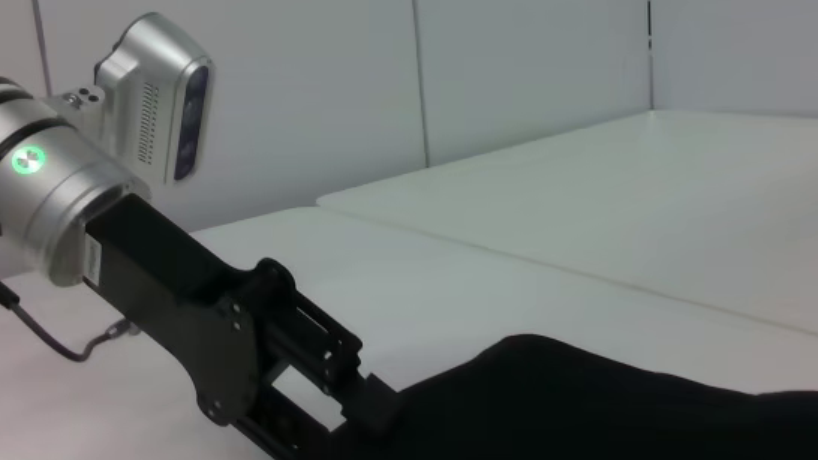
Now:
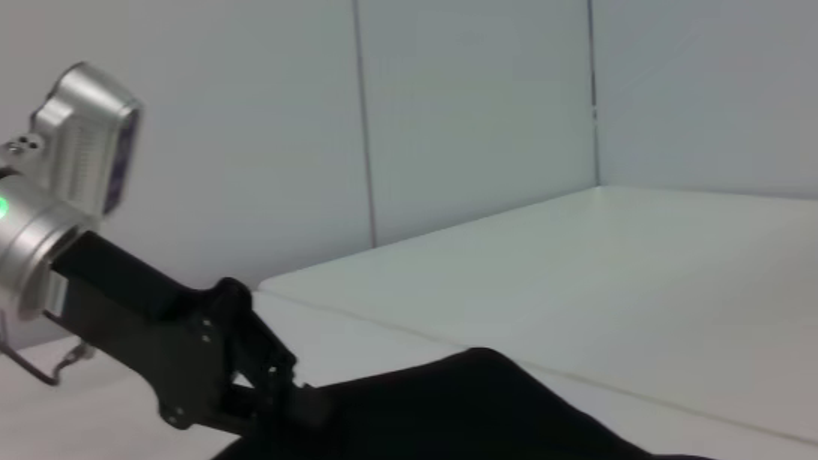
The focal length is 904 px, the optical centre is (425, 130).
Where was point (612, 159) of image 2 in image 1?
[665, 83]
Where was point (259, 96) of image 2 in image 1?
[314, 16]
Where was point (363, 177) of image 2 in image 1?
[416, 99]
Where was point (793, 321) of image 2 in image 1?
out of view
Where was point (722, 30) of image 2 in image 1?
out of view
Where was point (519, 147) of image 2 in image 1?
[571, 71]
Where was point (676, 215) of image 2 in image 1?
[732, 137]
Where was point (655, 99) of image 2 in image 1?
[712, 22]
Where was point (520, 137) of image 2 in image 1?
[573, 60]
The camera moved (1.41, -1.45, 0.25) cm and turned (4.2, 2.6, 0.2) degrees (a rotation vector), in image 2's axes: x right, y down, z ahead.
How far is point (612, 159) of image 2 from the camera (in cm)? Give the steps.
Same point in image 1: (665, 83)
Lens distortion: small
Without the rotation = (665, 83) rotated by (-4.2, -2.6, -0.2) degrees = (621, 149)
Disparity in y = 149 - 159 = -10 px
Pixels from centre = 149 - 130 = 19 px
Depth = (focal length * move down - pixels from centre * move ahead) / disparity = (904 * (-1.45) - 19 * 0.25) / (-10) = (-1310.8 - 4.75) / (-10) = -1315.55 / (-10) = 131.6 cm
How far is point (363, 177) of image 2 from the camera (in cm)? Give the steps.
Same point in image 1: (416, 99)
Lens distortion: small
Without the rotation = (416, 99) rotated by (-4.2, -2.6, -0.2) degrees = (375, 165)
Disparity in x = 375 - 363 = 12 px
Pixels from centre = 375 - 425 = -50 px
Depth = (focal length * move right - pixels from centre * move ahead) / disparity = (904 * 1.41 - (-50) * 0.25) / 12 = (1274.64 - (-12.5)) / 12 = 1287.14 / 12 = 107.3 cm
